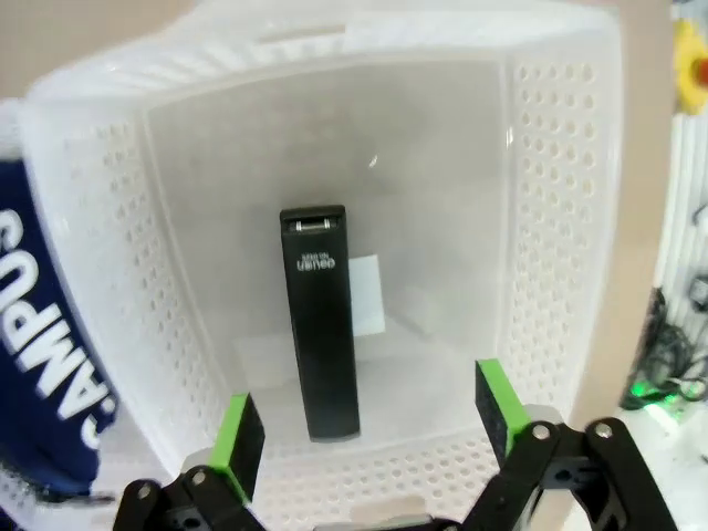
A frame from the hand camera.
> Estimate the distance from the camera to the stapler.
178 mm
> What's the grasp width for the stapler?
27 mm
